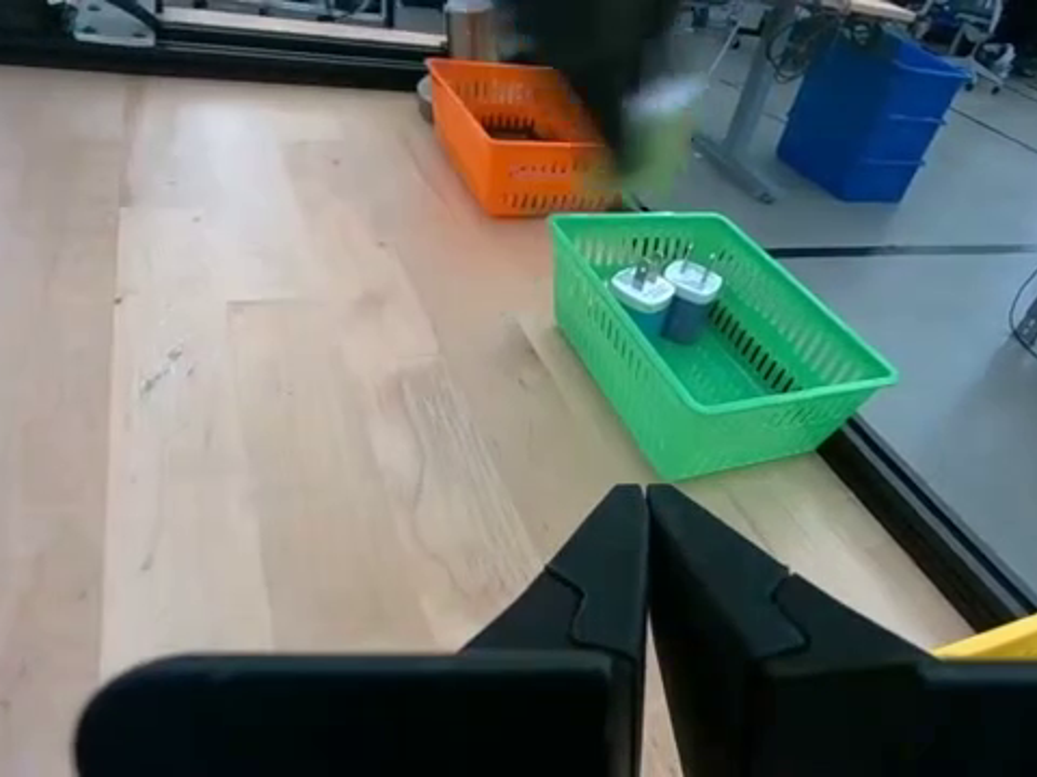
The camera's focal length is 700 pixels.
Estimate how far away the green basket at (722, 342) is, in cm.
35.6
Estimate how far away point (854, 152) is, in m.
2.898
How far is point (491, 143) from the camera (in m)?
0.417
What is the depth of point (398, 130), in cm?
54.2
